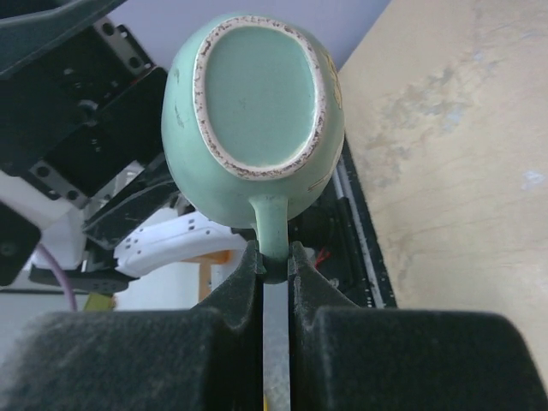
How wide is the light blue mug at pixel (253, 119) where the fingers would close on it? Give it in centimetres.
6.6
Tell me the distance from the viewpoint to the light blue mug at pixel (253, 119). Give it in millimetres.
108
